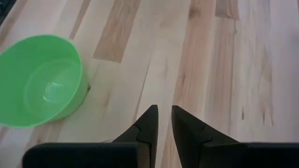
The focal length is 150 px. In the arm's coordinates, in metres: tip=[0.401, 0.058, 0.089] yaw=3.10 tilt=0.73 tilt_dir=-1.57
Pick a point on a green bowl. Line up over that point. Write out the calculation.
Green bowl: pixel (39, 87)
Where the gripper would land: (160, 126)
Offset right in the image ~ -0.174 m
Offset up in the image ~ 0.053 m
Image right, in the arm's axes = (cos(yaw), sin(yaw)) = (cos(3.10), sin(3.10)) = (-0.999, 0.042)
Image up, in the arm's axes = (-sin(yaw), cos(yaw)) = (-0.042, -0.999)
Move = offset right * image right + offset up * image up = -0.174 * (-0.999, 0.042) + 0.053 * (-0.042, -0.999) = (0.172, -0.060) m
New position = tip + move = (0.401, 0.058) + (0.172, -0.060) = (0.573, -0.002) m
Distance to move = sqrt(0.172**2 + (-0.060)**2) = 0.182 m
Lined up already (within 0.02 m)? 0.182 >= 0.02, so no
